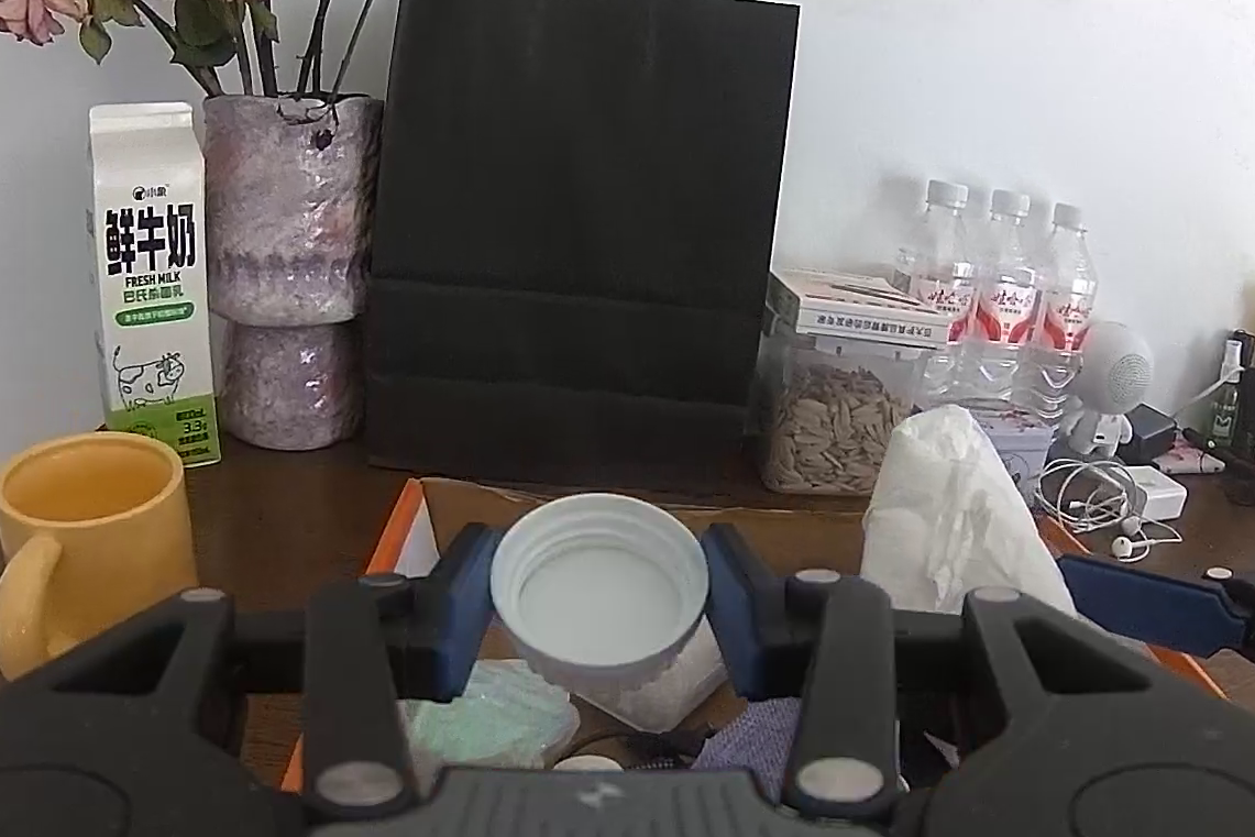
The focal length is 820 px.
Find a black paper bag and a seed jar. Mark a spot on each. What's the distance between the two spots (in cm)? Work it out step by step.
Black paper bag: at (586, 223), depth ≈ 51.0 cm
Seed jar: at (834, 410), depth ≈ 54.0 cm
Difference in the image plane ≈ 20.6 cm
Depth difference = 54.0 - 51.0 = 3.0 cm
Distance = sqrt(difference in the image plane^2 + depth difference^2) = sqrt(20.6^2 + 3.0^2) = 20.8 cm
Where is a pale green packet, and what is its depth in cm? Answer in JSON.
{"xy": [487, 724], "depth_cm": 24.6}
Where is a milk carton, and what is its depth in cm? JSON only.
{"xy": [152, 278], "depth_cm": 44.6}
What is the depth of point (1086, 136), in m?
0.620
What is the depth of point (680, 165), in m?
0.500
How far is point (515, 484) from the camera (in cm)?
54.2
